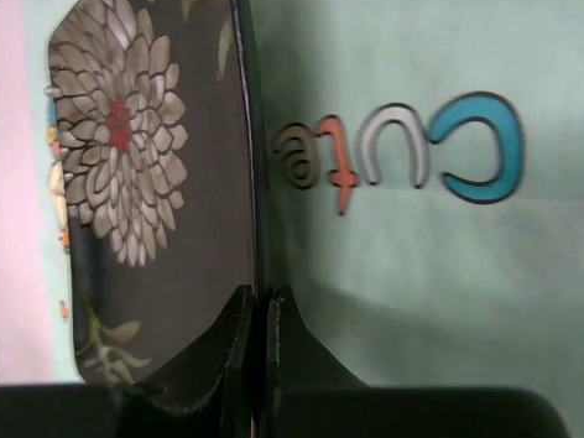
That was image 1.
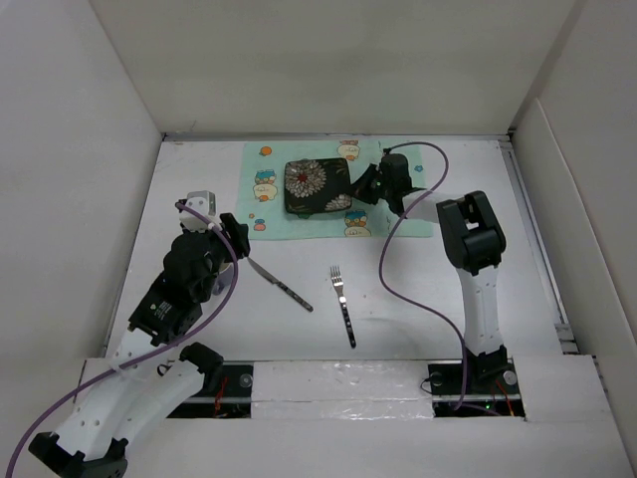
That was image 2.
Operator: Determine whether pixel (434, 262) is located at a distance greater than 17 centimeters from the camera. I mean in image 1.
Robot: no
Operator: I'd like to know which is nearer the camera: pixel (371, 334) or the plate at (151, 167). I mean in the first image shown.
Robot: pixel (371, 334)
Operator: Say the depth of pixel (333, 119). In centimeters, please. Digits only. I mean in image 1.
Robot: 14.4
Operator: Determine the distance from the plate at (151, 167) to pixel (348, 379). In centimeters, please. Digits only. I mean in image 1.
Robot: 15.4
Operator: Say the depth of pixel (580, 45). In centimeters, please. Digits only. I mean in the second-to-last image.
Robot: 9.4
